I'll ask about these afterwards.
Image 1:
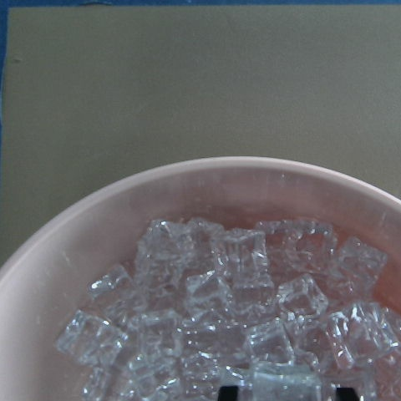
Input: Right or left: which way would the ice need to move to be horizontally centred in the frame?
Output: right
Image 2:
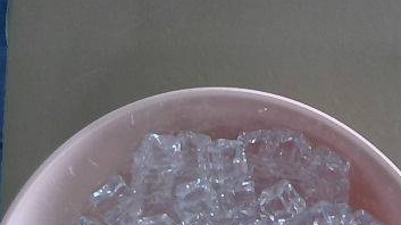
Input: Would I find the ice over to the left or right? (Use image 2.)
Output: right
